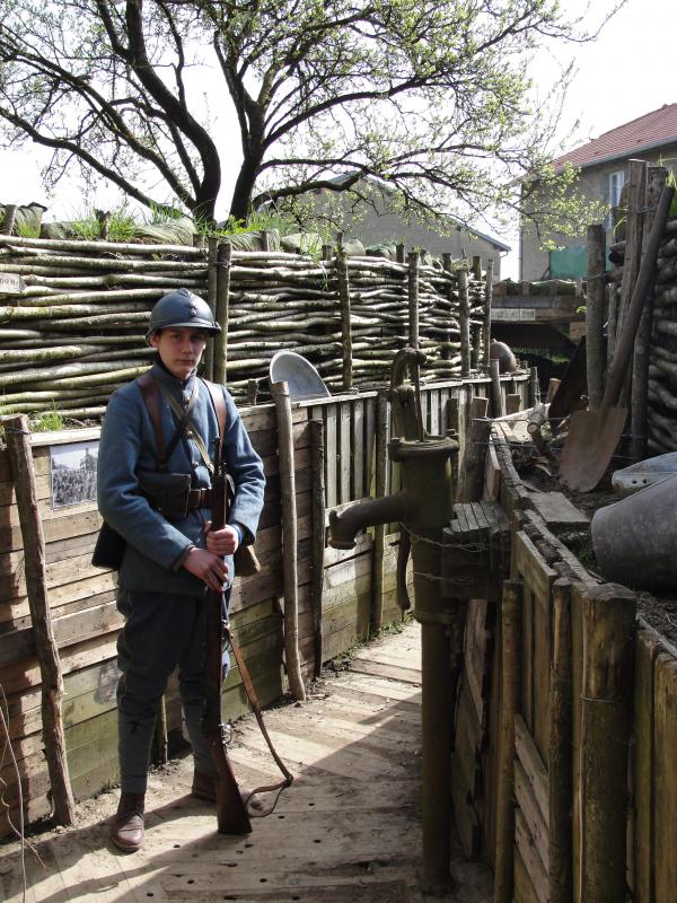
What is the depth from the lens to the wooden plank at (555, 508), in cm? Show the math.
Opposite edges: (535, 492), (577, 529)
Real size across the line of sight ≈ 18.9 cm
Size in the image = √((577 - 535)² + (529 - 492)²) = 56 px
Focal length ≈ 940 px
Depth = focal length · real size / size in the image = 940 · 18.9 / 56 = 317.2 cm
